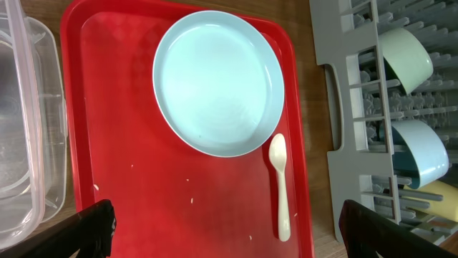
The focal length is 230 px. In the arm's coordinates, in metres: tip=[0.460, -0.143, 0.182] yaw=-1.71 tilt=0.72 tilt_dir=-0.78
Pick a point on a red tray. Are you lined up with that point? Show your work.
Red tray: pixel (152, 174)
Going straight down, the gripper lands at: (150, 173)
Error right in the picture ≈ 0.001 m
Error up in the picture ≈ -0.002 m
Picture right, in the arm's axes = (cos(yaw), sin(yaw)) = (cos(-1.71), sin(-1.71)) = (-0.139, -0.990)
Picture up, in the arm's axes = (-sin(yaw), cos(yaw)) = (0.990, -0.139)
Move = error right × picture right + error up × picture up = 0.001 × (-0.139, -0.990) + (-0.002) × (0.990, -0.139) = (-0.002, -0.001) m
New position = tip + move = (0.460, -0.143) + (-0.002, -0.001) = (0.458, -0.144) m
Length of the move = √((-0.002)² + (-0.001)²) = 0.002 m
Lined up (within 0.02 m)? 0.002 < 0.02, so yes
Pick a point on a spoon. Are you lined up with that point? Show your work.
Spoon: pixel (277, 150)
Going straight down, the gripper lands at: (150, 173)
Error right in the picture ≈ 0.175 m
Error up in the picture ≈ 0.028 m
Picture right, in the arm's axes = (cos(yaw), sin(yaw)) = (cos(-1.71), sin(-1.71)) = (-0.139, -0.990)
Picture up, in the arm's axes = (-sin(yaw), cos(yaw)) = (0.990, -0.139)
Move = error right × picture right + error up × picture up = 0.175 × (-0.139, -0.990) + 0.028 × (0.990, -0.139) = (0.003, -0.177) m
New position = tip + move = (0.460, -0.143) + (0.003, -0.177) = (0.463, -0.320) m
Length of the move = √(0.003² + (-0.177)²) = 0.177 m
Lined up (within 0.02 m)? 0.177 ≥ 0.02, so no
